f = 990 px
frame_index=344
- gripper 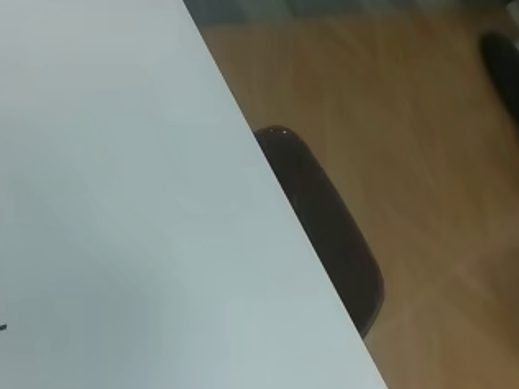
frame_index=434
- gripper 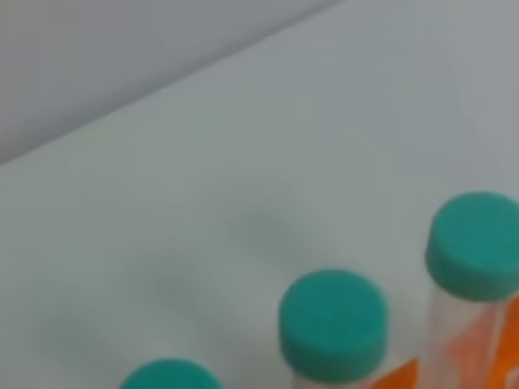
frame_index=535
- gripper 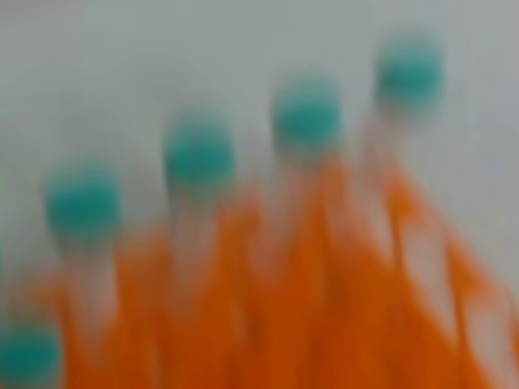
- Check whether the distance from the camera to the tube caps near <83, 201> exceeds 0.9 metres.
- no
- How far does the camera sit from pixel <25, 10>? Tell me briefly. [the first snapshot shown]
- Approximately 0.54 metres.
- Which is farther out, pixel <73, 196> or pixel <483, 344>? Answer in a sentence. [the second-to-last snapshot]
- Pixel <73, 196> lies farther out.
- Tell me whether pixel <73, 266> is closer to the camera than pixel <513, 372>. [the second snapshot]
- no
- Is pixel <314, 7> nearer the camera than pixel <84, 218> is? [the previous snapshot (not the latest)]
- no
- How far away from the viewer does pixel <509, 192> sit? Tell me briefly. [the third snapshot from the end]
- 3.36 metres, roughly.
